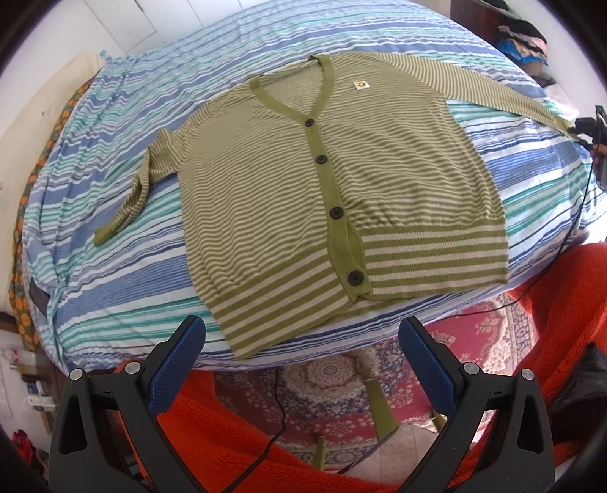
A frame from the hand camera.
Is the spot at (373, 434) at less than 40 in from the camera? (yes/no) yes
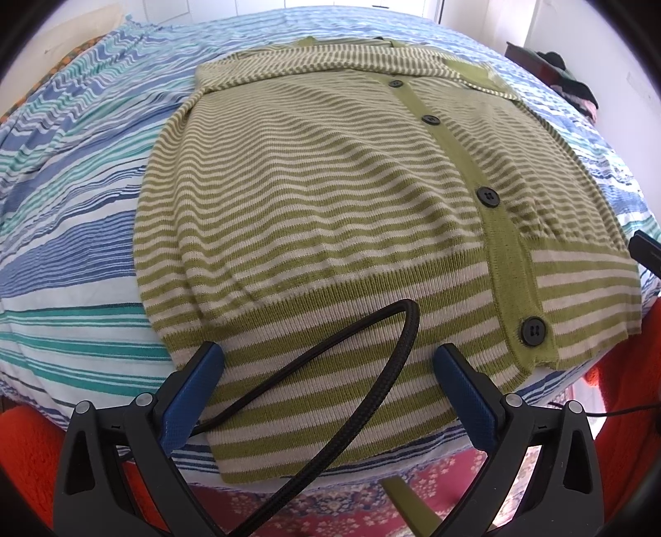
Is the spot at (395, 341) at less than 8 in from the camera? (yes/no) yes
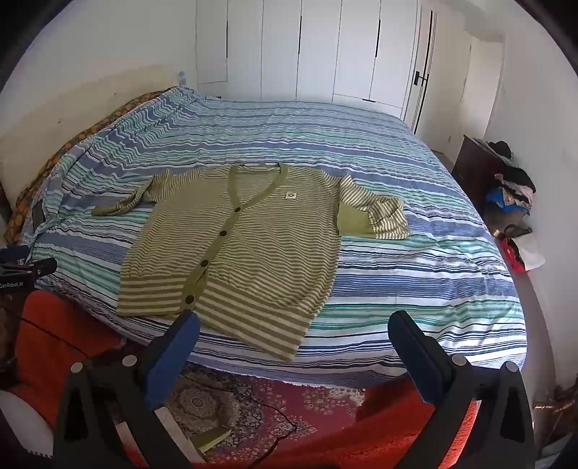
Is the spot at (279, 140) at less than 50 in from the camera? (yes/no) yes
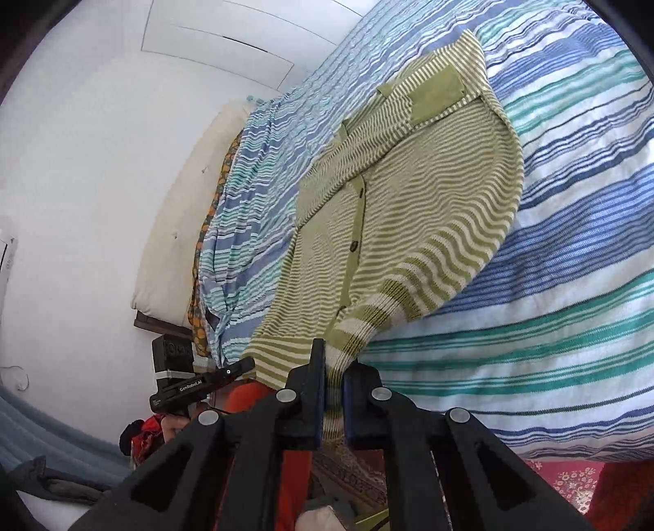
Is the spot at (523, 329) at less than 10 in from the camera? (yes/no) yes
